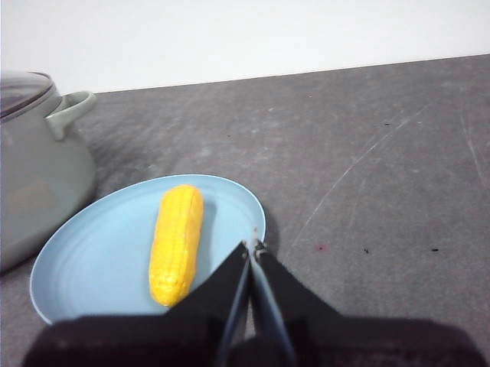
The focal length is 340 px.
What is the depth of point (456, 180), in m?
0.353
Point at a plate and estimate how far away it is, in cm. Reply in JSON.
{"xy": [83, 259], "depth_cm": 31.8}
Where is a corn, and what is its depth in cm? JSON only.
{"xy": [176, 243], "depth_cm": 27.5}
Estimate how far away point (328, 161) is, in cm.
42.1
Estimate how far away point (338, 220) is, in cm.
32.7
